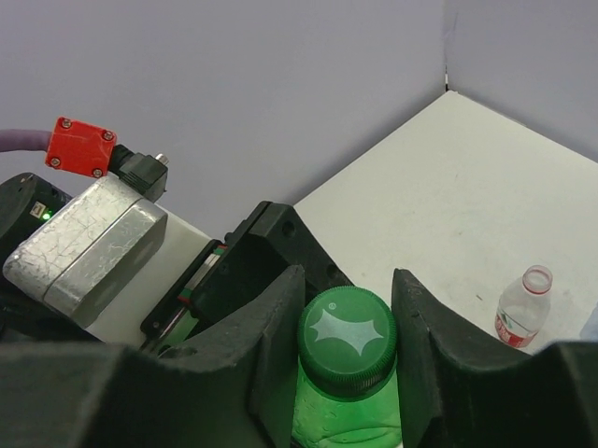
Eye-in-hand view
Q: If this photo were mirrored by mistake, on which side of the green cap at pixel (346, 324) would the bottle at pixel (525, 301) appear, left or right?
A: left
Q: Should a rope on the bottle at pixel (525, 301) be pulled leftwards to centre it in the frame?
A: yes
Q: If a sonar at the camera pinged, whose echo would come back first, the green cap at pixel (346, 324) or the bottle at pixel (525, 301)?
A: the green cap
